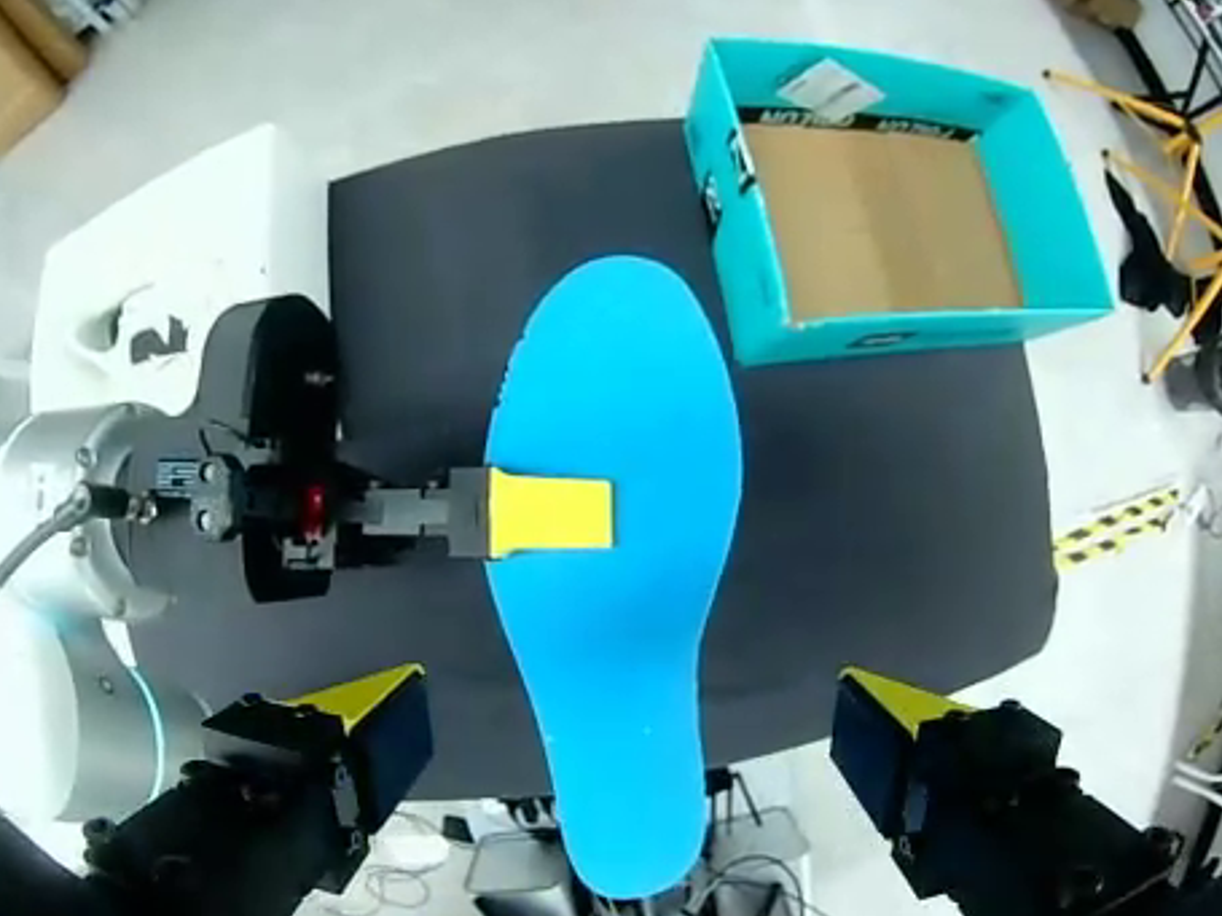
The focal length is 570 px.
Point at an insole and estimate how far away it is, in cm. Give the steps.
Location: (616, 393)
Opposite edges: (490, 576), (718, 576)
Size in pixels = 718 - 490 = 228 px
Actual size: about 7.7 cm
Depth = focal length * actual size / size in pixels = 570 * 7.7 / 228 = 19.2 cm
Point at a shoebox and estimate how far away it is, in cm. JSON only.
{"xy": [890, 200], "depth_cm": 55.4}
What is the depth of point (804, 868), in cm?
98.7
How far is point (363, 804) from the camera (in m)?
0.08
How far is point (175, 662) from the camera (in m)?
0.51
